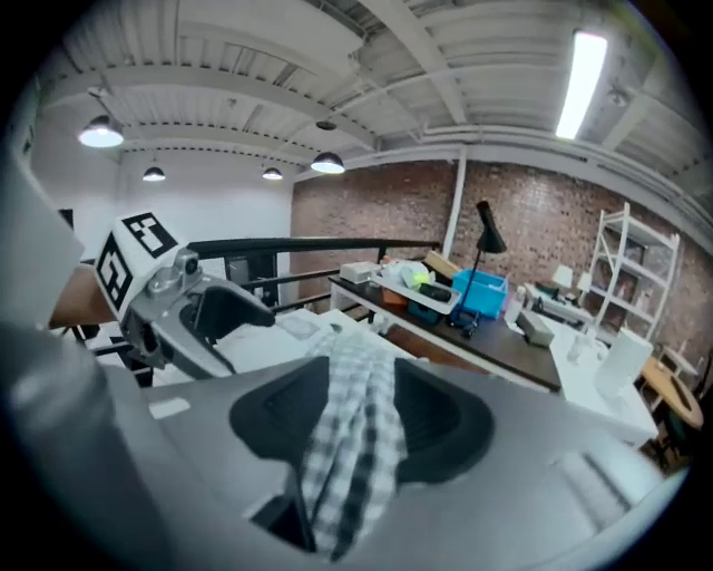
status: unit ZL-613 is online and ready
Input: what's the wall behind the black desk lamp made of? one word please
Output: brick
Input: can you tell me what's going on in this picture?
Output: a gripper is holding a checkered cloth in a large room with tables, hanging lights and another gripper off to the left.
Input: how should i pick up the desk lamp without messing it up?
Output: hold it by its base or stem and keep it upright so it doesn't tip.
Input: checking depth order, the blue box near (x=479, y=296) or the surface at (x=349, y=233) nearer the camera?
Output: the blue box near (x=479, y=296)
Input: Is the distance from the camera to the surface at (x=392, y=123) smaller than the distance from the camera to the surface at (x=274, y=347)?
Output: no
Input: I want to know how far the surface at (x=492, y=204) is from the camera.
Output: 1.94 m
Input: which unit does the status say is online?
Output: unit ZL-613
